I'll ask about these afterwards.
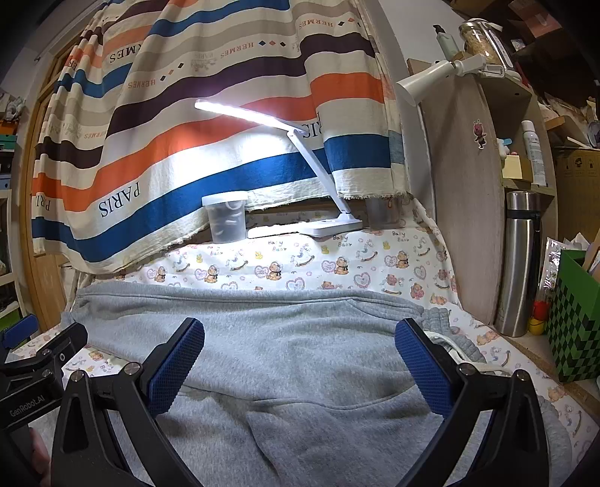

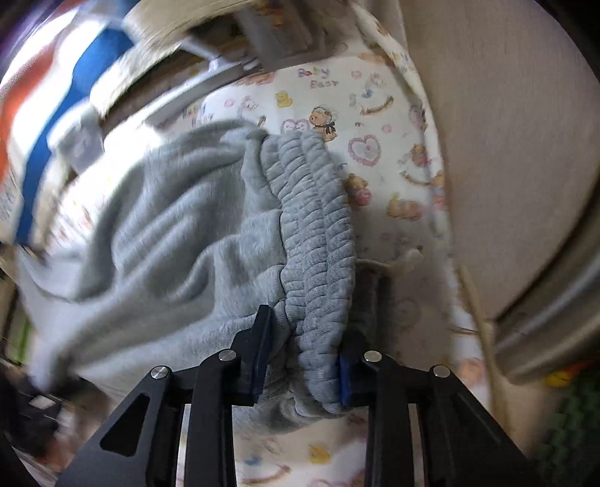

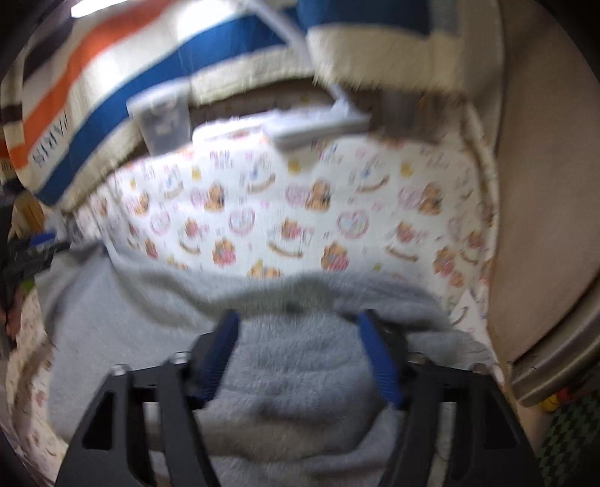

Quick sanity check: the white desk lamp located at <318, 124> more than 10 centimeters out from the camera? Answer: yes
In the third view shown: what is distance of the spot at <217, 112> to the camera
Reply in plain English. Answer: In camera coordinates, the spot at <217, 112> has a depth of 30.7 centimeters.
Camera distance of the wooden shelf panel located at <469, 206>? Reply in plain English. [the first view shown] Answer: The wooden shelf panel located at <469, 206> is at a depth of 33.7 centimeters.
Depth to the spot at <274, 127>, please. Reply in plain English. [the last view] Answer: The spot at <274, 127> is at a depth of 25.8 centimeters.
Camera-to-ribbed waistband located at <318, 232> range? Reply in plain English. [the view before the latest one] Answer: The distance between the lens and the ribbed waistband located at <318, 232> is 10.4 centimeters.
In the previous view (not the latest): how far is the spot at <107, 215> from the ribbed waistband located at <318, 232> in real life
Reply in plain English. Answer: The segment joining the ribbed waistband located at <318, 232> and the spot at <107, 215> has a length of 18.6 centimeters.
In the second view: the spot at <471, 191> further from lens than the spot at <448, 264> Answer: no
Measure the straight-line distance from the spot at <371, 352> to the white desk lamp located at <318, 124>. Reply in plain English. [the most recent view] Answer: A straight line from the spot at <371, 352> to the white desk lamp located at <318, 124> would be 25.9 centimeters long.
